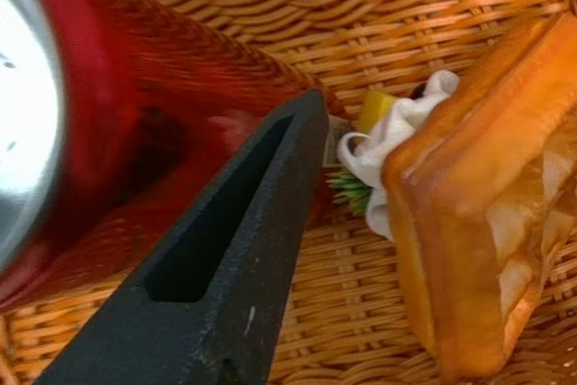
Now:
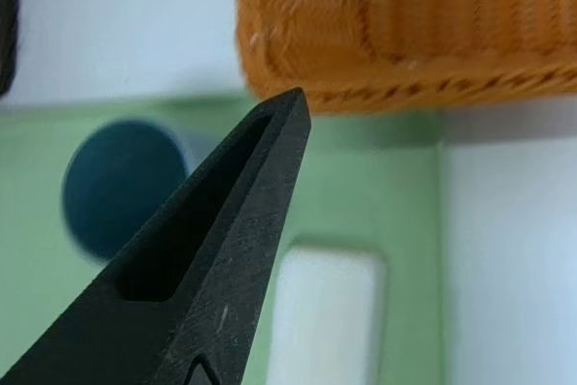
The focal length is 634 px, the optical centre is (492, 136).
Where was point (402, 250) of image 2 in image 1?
out of view
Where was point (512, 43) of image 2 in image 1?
[282, 359]
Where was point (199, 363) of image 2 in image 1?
on the gripper
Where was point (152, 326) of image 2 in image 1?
on the gripper
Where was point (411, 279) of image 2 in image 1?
out of view
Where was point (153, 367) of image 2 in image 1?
on the gripper
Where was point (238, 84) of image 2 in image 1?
out of view
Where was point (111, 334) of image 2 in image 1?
on the gripper
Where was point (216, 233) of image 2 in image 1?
on the gripper
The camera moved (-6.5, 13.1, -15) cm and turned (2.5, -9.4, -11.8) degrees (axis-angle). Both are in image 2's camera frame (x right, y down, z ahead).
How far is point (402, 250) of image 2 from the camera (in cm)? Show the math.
In image 1: out of view, so can't triangulate
Depth ≈ 37.6 cm
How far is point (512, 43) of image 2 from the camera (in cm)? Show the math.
In image 1: (282, 359)
Lens distortion: small
With the camera's turn undone = (282, 359) rotated by (-2.5, 9.4, 11.8) degrees = (348, 344)
Disparity in y = 344 − 43 = 301 px
Pixels from centre = 344 − 136 = 208 px
Depth = (focal length × move down − pixels from centre × move ahead) ÷ disparity = (634 × 13.1 − 208 × (-15)) ÷ 301 = (8305.4 − (-3120)) ÷ 301 = 11425.4 ÷ 301 = 38.0 cm
